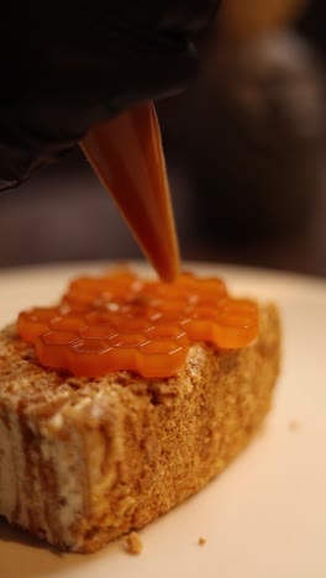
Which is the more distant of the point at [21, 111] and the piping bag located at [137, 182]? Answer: My answer is the piping bag located at [137, 182].
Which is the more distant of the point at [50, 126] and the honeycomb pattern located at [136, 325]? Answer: My answer is the honeycomb pattern located at [136, 325].
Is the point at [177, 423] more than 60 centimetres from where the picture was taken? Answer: no
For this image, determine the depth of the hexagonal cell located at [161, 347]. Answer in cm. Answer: Somewhere near 31.7 centimetres.
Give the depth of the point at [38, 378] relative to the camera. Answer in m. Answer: The point at [38, 378] sits about 0.316 metres away.
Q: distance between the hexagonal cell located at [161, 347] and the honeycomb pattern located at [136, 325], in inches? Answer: The distance is about 0.7 inches.
